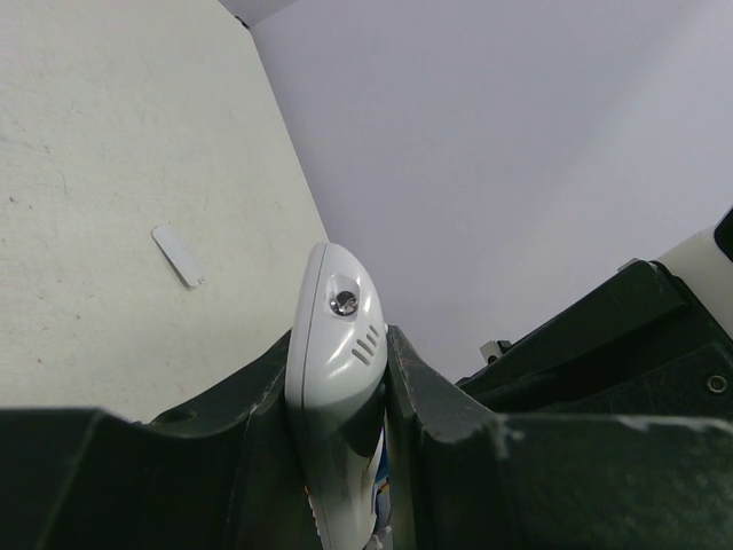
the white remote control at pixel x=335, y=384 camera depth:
8.8 centimeters
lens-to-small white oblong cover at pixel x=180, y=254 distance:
40.3 centimeters
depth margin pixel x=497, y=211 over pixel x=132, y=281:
47.3 centimeters
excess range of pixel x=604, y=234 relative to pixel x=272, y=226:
14.0 centimeters
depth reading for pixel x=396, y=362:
10.6 centimeters
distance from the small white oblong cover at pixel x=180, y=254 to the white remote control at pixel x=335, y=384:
35.5 centimeters
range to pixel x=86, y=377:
27.3 centimeters
